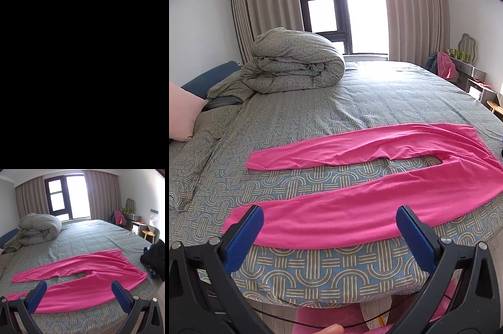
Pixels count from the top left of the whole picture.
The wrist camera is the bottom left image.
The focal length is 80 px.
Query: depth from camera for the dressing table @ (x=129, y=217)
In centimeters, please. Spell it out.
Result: One hundred eighty-three centimetres
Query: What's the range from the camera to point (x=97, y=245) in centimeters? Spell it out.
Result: Sixty-eight centimetres
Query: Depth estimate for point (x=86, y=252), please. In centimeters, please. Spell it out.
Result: Sixty-one centimetres
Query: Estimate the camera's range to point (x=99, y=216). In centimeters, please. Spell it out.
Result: Two hundred fifty-two centimetres
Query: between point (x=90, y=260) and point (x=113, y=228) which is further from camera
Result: Point (x=113, y=228)
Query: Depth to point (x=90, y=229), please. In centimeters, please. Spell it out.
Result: One hundred nine centimetres
